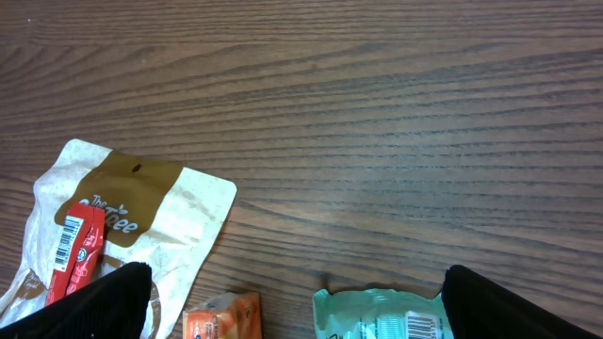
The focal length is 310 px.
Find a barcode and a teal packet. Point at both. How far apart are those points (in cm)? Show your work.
Barcode: at (73, 222), depth: about 19.4 cm
Teal packet: at (375, 314), depth: about 16.4 cm
Gap in the image plane: about 19.0 cm
Depth gap = 19.4 - 16.4 = 3.0 cm
Straight-line distance = sqrt(gap in the image plane^2 + depth gap^2) = sqrt(19.0^2 + 3.0^2) = 19.2 cm
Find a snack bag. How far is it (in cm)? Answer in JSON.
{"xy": [227, 319], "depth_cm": 15.0}
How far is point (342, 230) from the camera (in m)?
0.193
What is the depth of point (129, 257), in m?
0.187
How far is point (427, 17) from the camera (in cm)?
20.9
